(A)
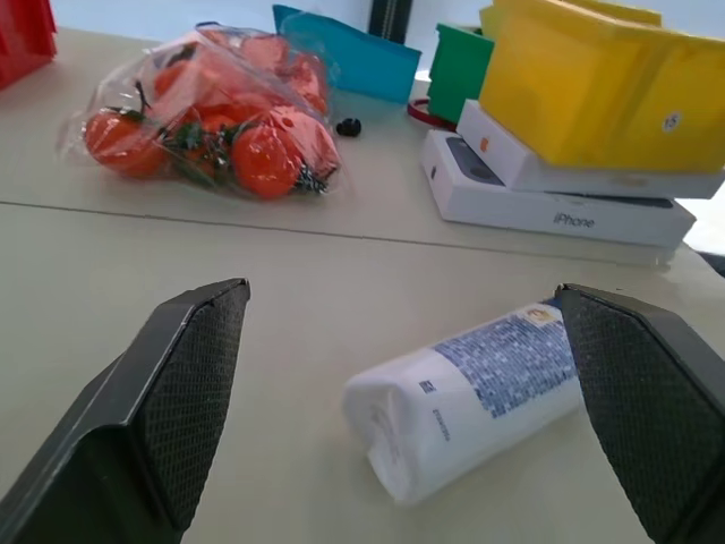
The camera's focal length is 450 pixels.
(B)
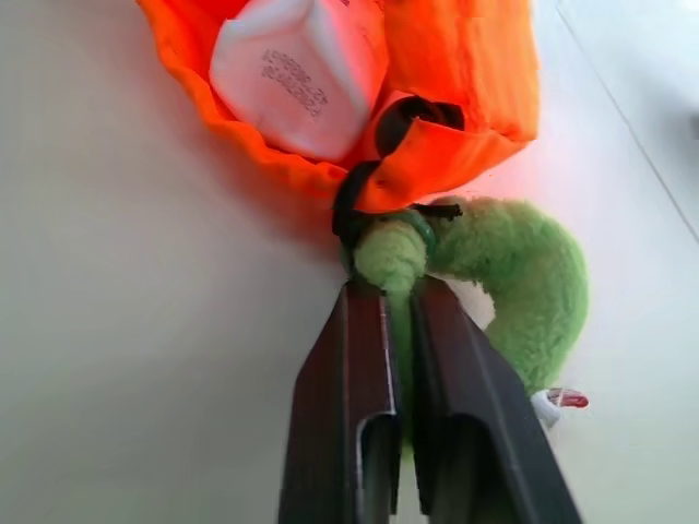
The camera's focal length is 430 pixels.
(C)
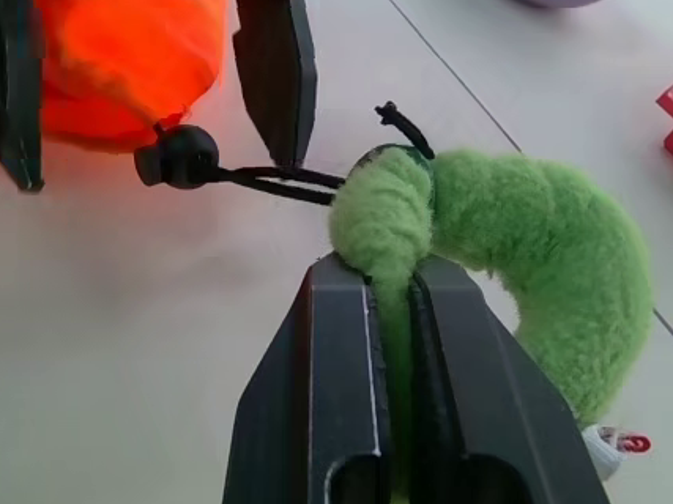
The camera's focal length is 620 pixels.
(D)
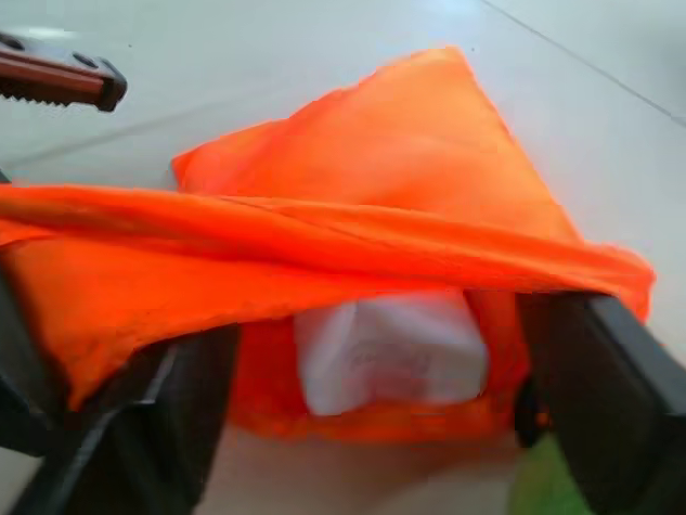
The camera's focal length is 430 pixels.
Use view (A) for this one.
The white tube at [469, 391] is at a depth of 15.0 centimetres.
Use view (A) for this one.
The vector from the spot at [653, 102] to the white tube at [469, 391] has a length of 24.1 centimetres.
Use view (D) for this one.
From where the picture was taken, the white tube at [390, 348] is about 9.3 centimetres away.
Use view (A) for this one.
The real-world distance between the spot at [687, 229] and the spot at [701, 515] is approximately 35.7 centimetres.
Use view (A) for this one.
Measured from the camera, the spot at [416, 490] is 14.1 centimetres away.
